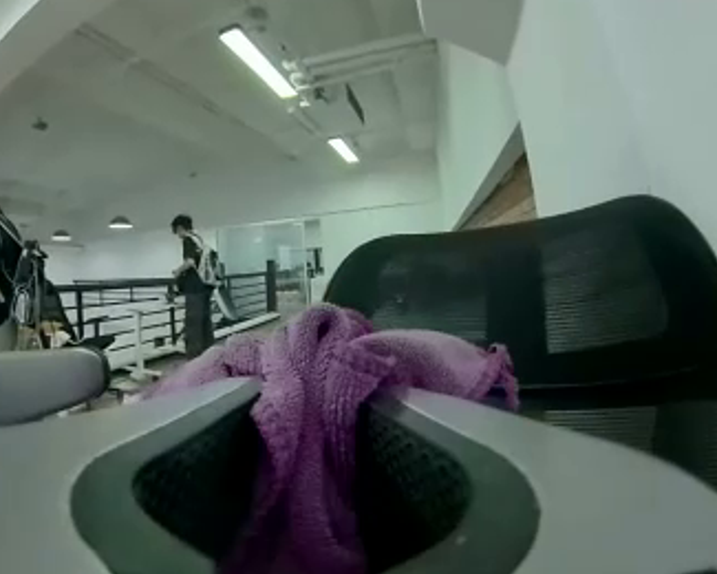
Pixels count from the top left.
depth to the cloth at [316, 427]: 0.10 metres
